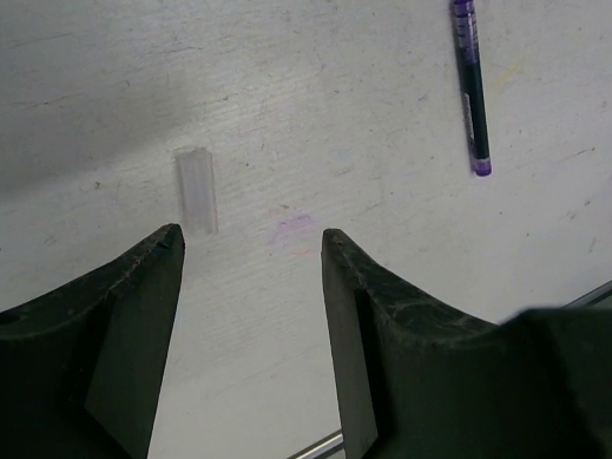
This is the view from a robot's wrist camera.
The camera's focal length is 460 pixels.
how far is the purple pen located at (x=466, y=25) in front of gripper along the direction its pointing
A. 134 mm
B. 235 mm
A
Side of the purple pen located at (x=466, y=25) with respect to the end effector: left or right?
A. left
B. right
B
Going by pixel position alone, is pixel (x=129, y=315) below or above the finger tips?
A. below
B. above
A
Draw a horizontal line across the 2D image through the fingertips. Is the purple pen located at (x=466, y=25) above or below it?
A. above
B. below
A
